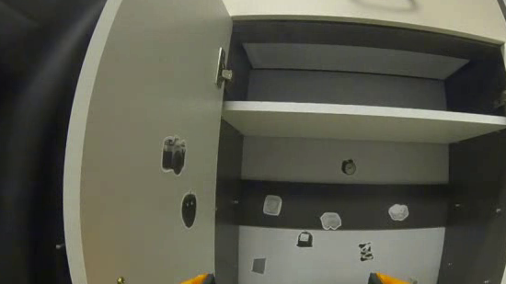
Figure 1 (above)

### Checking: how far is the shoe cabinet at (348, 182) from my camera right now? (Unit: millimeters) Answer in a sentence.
It's 618mm away.

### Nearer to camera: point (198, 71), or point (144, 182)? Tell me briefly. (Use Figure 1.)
Looks like point (144, 182).

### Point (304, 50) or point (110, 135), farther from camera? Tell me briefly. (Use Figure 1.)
Point (304, 50).

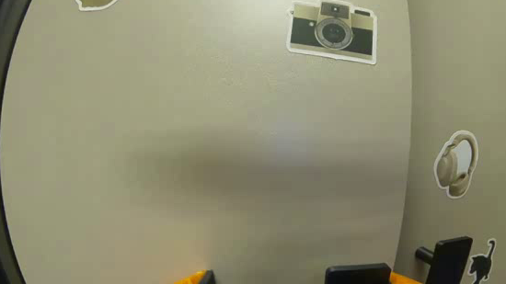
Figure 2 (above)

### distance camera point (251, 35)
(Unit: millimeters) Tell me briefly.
Maybe 141mm.

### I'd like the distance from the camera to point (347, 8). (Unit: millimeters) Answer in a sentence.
Its depth is about 141mm.

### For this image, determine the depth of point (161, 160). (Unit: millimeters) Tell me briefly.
141mm or so.

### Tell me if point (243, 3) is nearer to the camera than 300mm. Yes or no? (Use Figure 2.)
yes

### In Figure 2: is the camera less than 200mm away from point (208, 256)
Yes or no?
yes

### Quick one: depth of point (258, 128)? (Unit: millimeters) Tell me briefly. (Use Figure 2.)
141mm or so.

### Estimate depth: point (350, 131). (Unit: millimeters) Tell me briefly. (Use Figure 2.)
Depth: 140mm.

